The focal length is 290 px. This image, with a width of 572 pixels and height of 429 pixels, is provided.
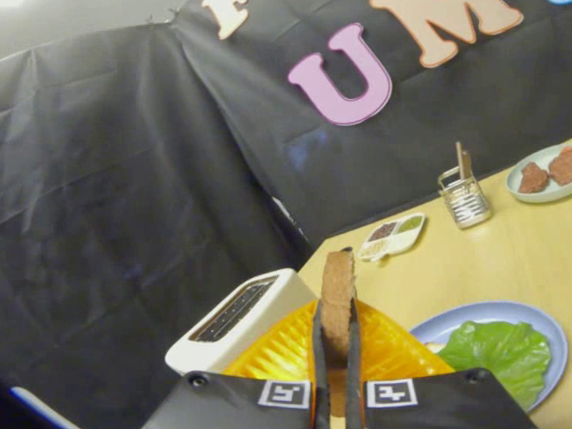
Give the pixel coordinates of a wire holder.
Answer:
(464, 199)

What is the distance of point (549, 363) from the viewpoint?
13.6cm

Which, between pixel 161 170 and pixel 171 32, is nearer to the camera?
pixel 161 170

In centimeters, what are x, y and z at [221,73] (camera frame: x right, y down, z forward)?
(-30.9, -67.9, 109.4)

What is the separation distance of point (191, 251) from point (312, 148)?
1.880ft

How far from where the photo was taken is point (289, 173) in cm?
109.3

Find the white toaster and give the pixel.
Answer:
[235,320]

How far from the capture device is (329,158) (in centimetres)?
98.5

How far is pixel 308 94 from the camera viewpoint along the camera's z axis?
934mm

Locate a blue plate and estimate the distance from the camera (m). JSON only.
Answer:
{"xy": [545, 329], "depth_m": 0.173}

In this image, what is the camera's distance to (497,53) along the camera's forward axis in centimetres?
50.7

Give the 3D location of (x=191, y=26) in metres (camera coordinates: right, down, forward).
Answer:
(-0.523, -1.019, 1.073)

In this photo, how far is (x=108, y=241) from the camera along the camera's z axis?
26.91 inches

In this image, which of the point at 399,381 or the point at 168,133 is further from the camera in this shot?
the point at 168,133

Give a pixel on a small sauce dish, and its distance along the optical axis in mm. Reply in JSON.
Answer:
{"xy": [392, 235], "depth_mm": 640}

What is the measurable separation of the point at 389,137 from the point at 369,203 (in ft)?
0.898

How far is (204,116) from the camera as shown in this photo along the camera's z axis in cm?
108.9

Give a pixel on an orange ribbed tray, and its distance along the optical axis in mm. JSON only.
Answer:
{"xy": [289, 356], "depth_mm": 95}

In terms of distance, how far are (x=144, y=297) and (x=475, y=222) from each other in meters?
0.816

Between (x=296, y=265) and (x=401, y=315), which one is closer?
(x=401, y=315)

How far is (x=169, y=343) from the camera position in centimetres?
66.4

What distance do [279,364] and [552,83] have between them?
3.018ft

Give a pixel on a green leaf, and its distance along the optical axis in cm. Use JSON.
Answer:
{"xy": [501, 356], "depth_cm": 18.0}
